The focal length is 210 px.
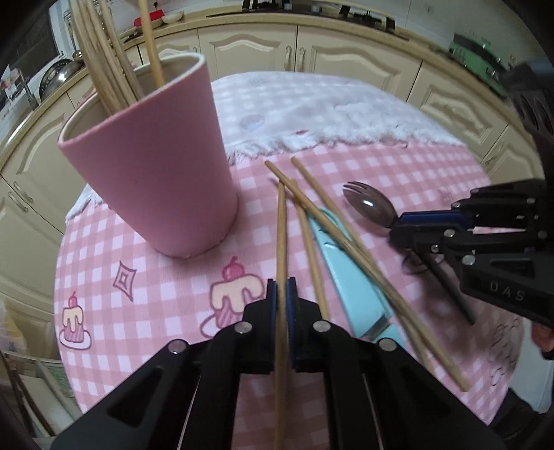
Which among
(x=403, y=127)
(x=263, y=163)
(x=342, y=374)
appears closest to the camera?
(x=342, y=374)

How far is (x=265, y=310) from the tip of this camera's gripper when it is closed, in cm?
4.1

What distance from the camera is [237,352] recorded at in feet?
0.214

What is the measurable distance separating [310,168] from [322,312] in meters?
0.119

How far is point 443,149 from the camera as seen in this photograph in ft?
0.695

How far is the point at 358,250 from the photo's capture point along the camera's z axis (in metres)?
0.136

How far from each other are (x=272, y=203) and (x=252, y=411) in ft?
0.483

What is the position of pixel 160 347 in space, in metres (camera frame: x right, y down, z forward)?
(-0.078, 0.076, 0.110)

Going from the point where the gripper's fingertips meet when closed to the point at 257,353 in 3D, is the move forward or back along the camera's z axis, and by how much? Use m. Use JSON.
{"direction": "back", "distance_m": 0.063}

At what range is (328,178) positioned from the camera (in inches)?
6.86

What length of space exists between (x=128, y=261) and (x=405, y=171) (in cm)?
26.7

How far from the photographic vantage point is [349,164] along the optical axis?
0.184 m

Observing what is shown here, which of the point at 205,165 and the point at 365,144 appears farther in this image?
the point at 365,144

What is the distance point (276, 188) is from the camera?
0.550ft

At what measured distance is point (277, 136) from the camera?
19.0cm

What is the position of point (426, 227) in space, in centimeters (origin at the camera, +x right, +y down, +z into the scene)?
(9.4, -0.2, 11.2)

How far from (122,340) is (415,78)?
0.858m

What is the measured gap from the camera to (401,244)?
134 millimetres

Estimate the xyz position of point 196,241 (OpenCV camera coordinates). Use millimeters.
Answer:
(-52, 6, 129)

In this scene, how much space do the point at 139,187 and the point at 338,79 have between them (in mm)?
342

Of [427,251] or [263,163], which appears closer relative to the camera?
[427,251]

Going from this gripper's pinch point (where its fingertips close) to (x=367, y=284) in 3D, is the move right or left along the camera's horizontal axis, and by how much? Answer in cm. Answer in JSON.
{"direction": "right", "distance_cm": 5.9}

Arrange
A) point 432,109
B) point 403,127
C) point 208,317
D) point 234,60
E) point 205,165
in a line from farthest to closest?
1. point 234,60
2. point 432,109
3. point 403,127
4. point 208,317
5. point 205,165

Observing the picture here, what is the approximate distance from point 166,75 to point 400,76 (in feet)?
2.360

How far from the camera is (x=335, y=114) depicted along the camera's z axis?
0.220 metres

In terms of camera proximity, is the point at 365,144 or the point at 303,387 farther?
the point at 365,144

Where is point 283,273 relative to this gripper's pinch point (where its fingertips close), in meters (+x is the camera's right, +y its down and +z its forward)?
(0.003, -0.008, 0.002)
